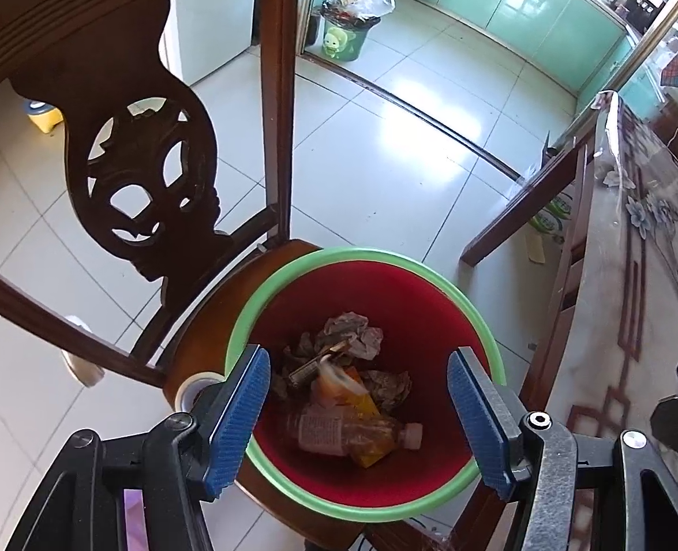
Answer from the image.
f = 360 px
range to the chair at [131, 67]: 20.3 centimetres.
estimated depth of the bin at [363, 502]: 24.3 centimetres.
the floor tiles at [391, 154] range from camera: 126.9 centimetres.
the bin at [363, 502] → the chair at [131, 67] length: 38.6 centimetres.
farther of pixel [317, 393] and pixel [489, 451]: Pixel [317, 393].
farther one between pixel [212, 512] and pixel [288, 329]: Pixel [212, 512].
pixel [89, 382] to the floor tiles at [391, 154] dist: 120.9 centimetres.
